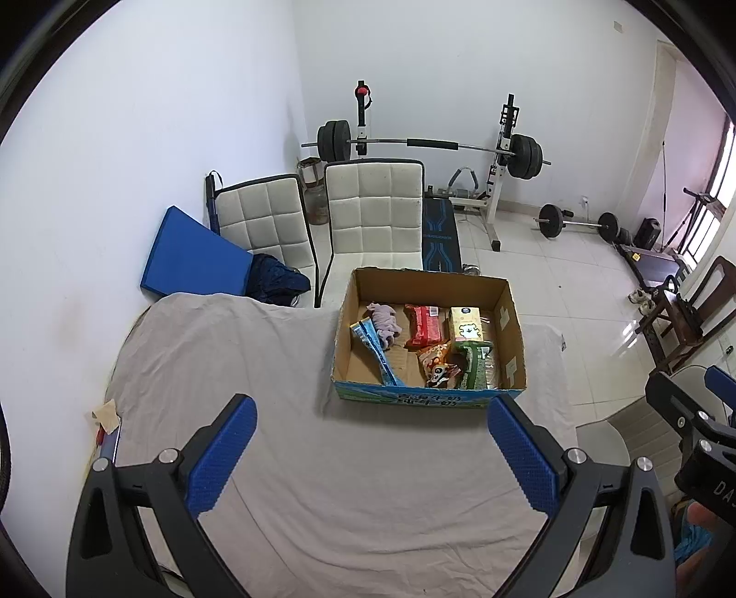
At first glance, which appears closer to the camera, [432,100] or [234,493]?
[234,493]

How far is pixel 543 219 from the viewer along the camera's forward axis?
1.813 metres

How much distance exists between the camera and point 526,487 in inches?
2.78

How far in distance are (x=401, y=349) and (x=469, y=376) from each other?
0.481 ft

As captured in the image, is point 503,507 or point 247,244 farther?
point 247,244

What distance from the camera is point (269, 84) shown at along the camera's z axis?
1.063 metres

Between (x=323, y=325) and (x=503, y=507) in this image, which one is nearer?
(x=503, y=507)

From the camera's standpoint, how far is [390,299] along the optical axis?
23.55 inches

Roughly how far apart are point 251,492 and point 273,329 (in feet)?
1.123

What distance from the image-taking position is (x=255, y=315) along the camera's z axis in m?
0.608

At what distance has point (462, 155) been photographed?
169.7 centimetres

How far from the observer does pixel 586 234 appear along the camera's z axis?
191.7 centimetres

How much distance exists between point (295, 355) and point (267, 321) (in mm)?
114

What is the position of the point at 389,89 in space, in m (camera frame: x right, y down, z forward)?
(0.122, -1.466, 1.415)

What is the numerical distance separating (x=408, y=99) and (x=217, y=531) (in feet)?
7.169

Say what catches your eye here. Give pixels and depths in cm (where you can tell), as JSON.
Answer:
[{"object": "barbell rack", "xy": [433, 147]}, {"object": "grey cloth", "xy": [322, 460], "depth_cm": 42.1}, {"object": "small tan scrap", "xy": [107, 414]}]

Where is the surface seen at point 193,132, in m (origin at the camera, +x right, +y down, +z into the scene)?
(-0.620, -0.629, 0.687)

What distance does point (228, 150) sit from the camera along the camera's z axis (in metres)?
0.926
